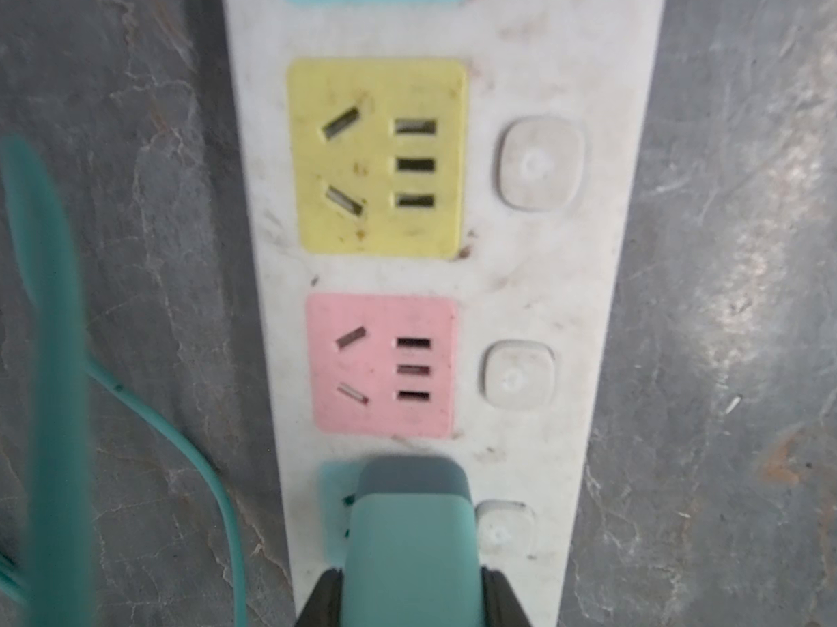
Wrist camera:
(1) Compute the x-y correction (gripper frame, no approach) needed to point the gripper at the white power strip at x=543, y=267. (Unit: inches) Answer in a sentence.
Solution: To center the white power strip at x=543, y=267 on the tool axis, the gripper moves 1.0 inches to the right and 2.2 inches up.
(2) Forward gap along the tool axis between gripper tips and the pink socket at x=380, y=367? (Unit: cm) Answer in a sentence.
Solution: The approach depth from the fingertips to the pink socket at x=380, y=367 is about 2.8 centimeters.
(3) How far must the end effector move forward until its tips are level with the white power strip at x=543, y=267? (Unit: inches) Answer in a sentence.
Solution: Measured along the approach axis, the fingertips are short of the white power strip at x=543, y=267 by 1.0 inches.
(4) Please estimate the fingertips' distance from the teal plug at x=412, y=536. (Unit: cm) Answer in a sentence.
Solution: From the fingertips, the distance to the teal plug at x=412, y=536 comes to 1.3 centimeters.
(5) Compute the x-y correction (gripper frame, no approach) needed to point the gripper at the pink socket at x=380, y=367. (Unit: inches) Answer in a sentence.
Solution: To line the gripper up with the pink socket at x=380, y=367 in its own frame, it should move 0.3 inches to the left and 1.3 inches up.
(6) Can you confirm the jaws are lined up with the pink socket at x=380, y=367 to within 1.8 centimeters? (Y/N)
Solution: N
